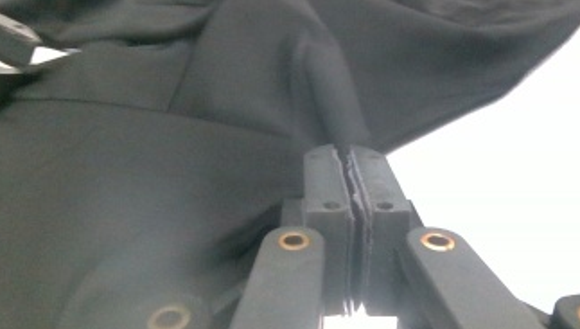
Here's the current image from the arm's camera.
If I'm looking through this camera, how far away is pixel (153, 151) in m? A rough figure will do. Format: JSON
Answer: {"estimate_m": 0.17}
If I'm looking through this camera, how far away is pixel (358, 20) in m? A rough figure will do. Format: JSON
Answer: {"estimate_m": 0.18}
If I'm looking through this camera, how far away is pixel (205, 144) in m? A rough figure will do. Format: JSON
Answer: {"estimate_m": 0.16}
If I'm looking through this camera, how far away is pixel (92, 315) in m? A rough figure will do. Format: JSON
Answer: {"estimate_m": 0.12}
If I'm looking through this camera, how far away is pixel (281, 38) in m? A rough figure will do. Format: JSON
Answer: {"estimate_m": 0.17}
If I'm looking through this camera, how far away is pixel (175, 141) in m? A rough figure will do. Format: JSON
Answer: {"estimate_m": 0.17}
